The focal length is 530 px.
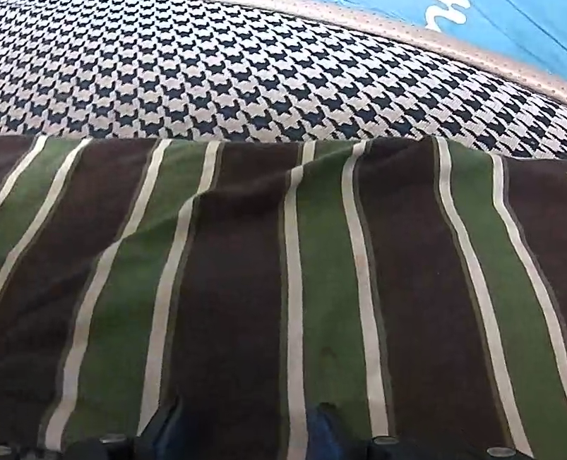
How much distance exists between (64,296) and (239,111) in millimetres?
181

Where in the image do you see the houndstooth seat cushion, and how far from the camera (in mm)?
(136, 78), 372 mm

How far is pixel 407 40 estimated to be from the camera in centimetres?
43.6

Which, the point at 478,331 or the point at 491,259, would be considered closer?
the point at 478,331

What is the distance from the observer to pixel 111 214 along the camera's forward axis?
23.9 centimetres

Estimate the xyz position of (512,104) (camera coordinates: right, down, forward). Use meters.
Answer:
(0.169, -0.096, 0.358)

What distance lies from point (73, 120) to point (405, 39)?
286mm

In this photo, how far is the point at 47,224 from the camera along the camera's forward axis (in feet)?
0.76

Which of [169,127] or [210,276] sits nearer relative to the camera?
[210,276]

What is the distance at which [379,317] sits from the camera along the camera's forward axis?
18.8 centimetres

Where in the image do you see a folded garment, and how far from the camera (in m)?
(313, 291), 0.198 m

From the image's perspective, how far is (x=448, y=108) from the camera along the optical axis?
1.119 feet

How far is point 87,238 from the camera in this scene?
22.5 cm

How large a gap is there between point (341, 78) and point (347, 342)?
240mm

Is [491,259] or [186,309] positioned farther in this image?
[491,259]

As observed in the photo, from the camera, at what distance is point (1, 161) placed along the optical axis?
0.26 meters

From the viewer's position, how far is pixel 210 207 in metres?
0.24

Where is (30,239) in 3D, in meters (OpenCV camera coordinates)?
(-0.116, 0.002, 0.223)

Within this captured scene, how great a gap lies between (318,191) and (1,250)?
148 mm
